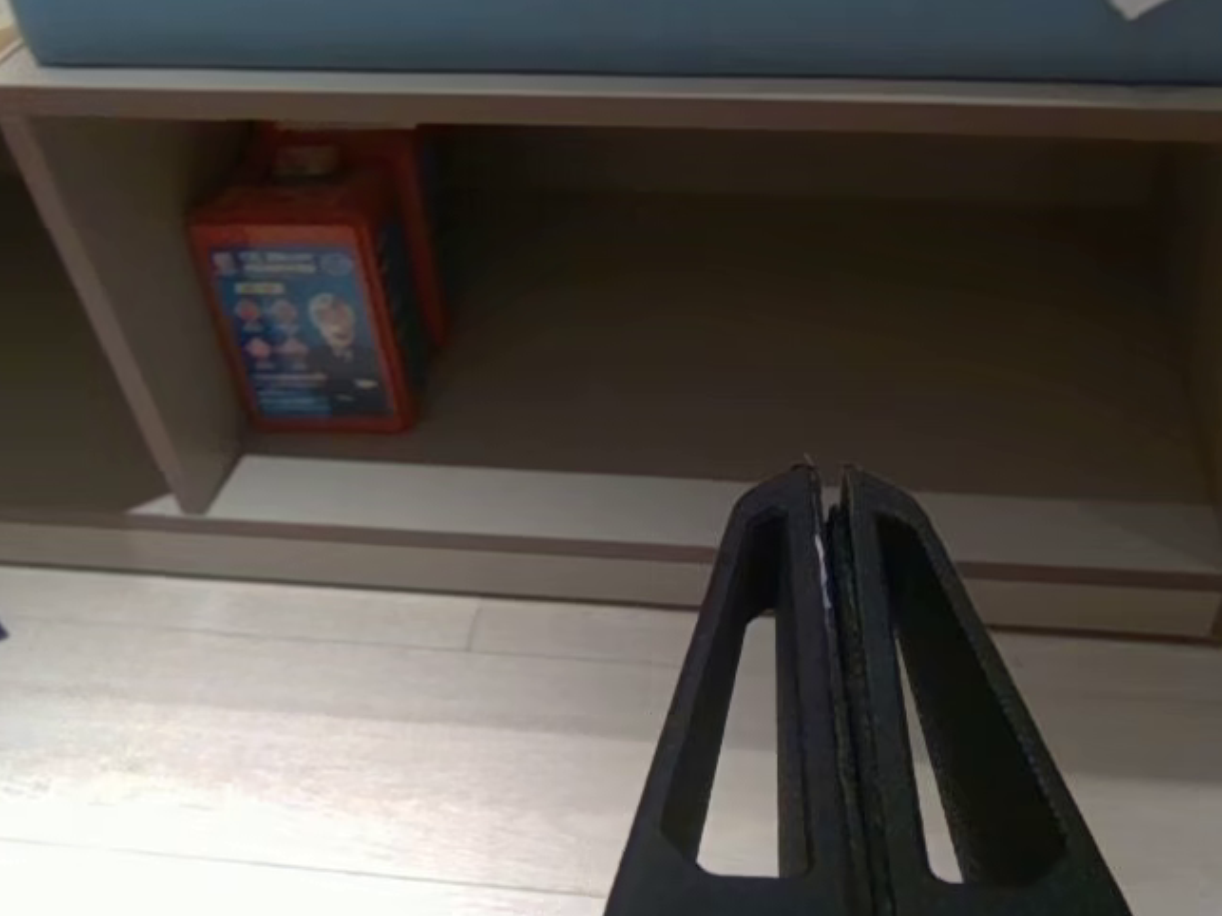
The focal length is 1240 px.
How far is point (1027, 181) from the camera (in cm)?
119.8
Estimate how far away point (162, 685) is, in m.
0.936
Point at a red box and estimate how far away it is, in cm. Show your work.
Position in the image: (303, 246)
Edges: (288, 185), (340, 429)
Apparent size = sqrt((340 - 288)^2 + (429 - 185)^2) = 249 px
True size: about 19.3 cm
Depth = focal length * true size / apparent size = 1240 * 19.3 / 249 = 96.1 cm
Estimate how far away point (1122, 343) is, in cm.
105.8
